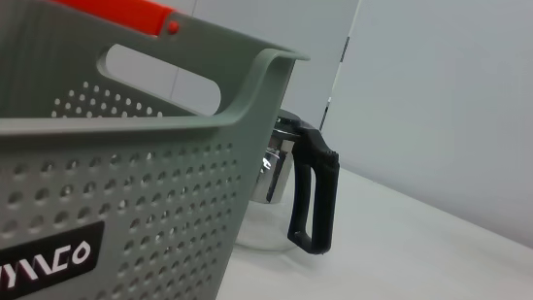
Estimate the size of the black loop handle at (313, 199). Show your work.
Actual size ≈ 10.8 cm
Endpoints: (310, 252), (317, 130)
Size in pixels = sqrt((317 - 310)^2 + (252 - 130)^2) = 122 px
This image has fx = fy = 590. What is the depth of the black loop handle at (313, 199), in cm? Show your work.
Distance = focal length * actual size / size in pixels = 590 * 10.8 / 122 = 52.2 cm
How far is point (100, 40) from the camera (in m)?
0.440
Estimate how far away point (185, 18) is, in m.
0.413
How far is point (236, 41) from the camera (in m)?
0.391
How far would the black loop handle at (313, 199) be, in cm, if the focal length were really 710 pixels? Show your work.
Distance = focal length * actual size / size in pixels = 710 * 10.8 / 122 = 62.9 cm
